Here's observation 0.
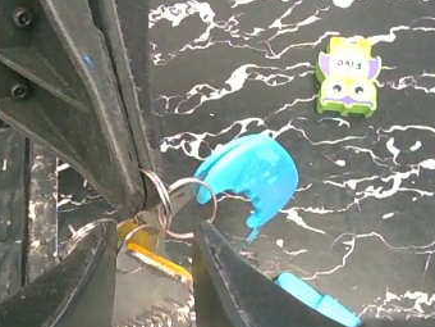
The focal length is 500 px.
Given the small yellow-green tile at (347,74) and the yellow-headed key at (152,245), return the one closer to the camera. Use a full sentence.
Between the small yellow-green tile at (347,74) and the yellow-headed key at (152,245), the one closer to the camera is the yellow-headed key.
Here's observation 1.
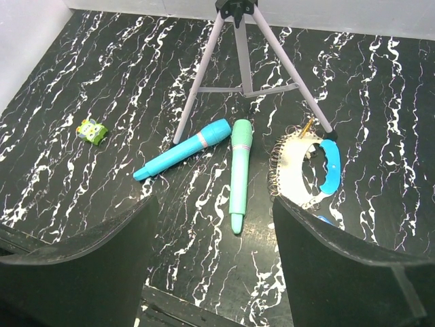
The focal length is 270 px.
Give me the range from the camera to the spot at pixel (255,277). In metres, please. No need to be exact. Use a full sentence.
Seen from the camera, the spot at pixel (255,277) lies at a depth of 0.48 m.
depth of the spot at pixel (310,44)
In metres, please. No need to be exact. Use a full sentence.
The distance from the camera to the spot at pixel (310,44) is 0.67 m.
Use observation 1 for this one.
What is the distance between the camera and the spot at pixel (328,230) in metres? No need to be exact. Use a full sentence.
As far as I can tell, the spot at pixel (328,230) is 0.09 m from the camera.
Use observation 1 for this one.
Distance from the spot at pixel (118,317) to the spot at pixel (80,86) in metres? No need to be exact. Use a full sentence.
The actual distance between the spot at pixel (80,86) and the spot at pixel (118,317) is close to 0.80 m.
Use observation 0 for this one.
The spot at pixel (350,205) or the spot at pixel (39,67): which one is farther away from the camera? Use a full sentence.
Given the spot at pixel (350,205) and the spot at pixel (39,67), the farther one from the lens is the spot at pixel (350,205).
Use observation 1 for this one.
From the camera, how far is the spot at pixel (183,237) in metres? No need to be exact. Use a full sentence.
The camera sees the spot at pixel (183,237) at a depth of 0.53 m.
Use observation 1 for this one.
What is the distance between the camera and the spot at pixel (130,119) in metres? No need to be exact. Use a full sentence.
The camera depth at the spot at pixel (130,119) is 0.67 m.
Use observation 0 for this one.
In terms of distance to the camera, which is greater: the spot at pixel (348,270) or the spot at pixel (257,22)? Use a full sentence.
Between the spot at pixel (348,270) and the spot at pixel (257,22), the more distant from the lens is the spot at pixel (257,22).
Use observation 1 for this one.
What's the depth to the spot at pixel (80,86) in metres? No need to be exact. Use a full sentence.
The camera sees the spot at pixel (80,86) at a depth of 0.75 m.
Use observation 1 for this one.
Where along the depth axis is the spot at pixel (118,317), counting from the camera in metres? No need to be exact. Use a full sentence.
The depth of the spot at pixel (118,317) is 0.09 m.
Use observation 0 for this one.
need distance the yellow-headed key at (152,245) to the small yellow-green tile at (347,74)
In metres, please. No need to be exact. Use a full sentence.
Going straight from the yellow-headed key at (152,245) to the small yellow-green tile at (347,74) covers 0.35 m.
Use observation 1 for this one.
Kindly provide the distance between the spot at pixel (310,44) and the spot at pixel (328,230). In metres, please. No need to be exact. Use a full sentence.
The real-world distance between the spot at pixel (310,44) and the spot at pixel (328,230) is approximately 0.69 m.
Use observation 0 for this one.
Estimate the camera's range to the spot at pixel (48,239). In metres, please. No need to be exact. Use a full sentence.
The spot at pixel (48,239) lies at roughly 0.44 m from the camera.
